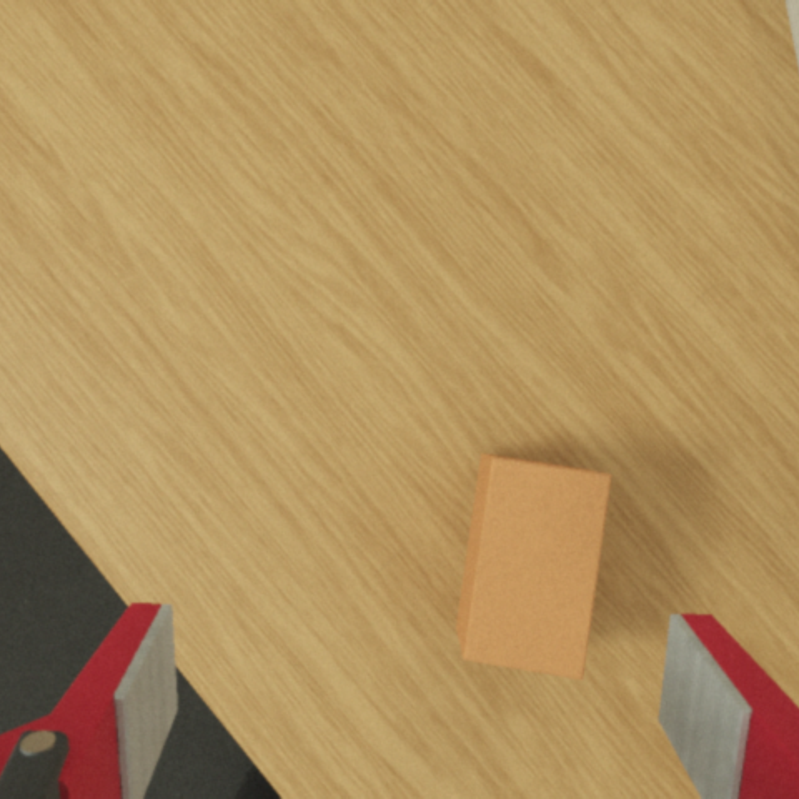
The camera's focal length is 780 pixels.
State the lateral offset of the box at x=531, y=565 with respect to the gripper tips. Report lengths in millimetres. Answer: Right 44 millimetres
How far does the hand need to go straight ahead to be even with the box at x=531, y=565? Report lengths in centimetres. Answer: ~10.3 centimetres
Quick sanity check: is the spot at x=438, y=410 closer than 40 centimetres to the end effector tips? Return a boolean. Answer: True
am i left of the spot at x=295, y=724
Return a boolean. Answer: False
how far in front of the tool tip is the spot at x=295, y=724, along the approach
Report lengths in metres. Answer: ~0.130 metres
